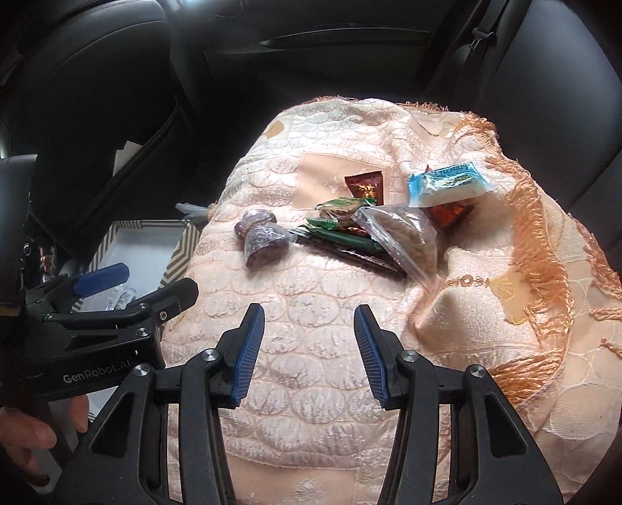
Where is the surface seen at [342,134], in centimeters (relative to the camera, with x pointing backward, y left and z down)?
(-38.3, -6.1, -21.0)

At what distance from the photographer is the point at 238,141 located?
2.274 feet

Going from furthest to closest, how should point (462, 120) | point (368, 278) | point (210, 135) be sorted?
point (210, 135), point (462, 120), point (368, 278)

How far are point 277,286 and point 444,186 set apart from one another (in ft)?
0.610

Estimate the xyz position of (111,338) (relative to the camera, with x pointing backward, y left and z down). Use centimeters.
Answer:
(-7.2, 8.5, 3.6)

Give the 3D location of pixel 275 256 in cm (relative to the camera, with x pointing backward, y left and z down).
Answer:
(-24.1, 3.3, 0.3)

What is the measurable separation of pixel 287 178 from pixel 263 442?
1.021 feet

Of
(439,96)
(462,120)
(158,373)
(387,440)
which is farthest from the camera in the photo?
(439,96)

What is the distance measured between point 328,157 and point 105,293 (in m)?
0.415

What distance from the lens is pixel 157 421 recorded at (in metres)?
0.050

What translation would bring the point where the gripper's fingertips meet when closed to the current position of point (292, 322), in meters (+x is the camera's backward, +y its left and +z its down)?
(-0.074, 0.015, 0.024)

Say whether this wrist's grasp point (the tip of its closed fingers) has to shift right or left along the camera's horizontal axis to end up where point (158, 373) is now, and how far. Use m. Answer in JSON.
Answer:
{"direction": "left", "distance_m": 0.056}

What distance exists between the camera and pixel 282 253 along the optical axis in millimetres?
243

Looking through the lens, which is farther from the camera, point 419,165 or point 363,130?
point 363,130

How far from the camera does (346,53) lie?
0.405 m

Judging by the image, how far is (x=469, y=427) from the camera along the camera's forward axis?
4.3 centimetres

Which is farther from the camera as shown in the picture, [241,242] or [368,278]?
[241,242]

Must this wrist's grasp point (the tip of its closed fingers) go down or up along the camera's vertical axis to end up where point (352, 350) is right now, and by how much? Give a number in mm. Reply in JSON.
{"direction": "down", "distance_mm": 39}

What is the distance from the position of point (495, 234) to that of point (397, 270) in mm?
110

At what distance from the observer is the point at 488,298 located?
12.5 cm

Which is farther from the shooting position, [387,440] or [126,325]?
[387,440]

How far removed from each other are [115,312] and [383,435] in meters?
0.189

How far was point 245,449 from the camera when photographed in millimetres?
141

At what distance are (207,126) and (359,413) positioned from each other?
32.35 inches

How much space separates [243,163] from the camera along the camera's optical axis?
383 millimetres

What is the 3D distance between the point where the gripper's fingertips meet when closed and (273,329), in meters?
0.083

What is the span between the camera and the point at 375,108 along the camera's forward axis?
1.245ft
